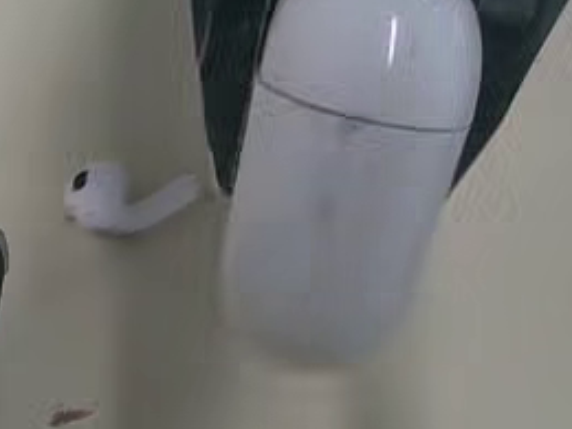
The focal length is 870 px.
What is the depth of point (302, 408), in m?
0.177
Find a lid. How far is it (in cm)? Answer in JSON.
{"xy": [375, 31], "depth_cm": 7.8}
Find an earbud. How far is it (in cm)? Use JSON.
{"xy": [95, 199], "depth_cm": 20.0}
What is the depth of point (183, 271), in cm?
19.2
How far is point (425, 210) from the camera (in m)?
0.084
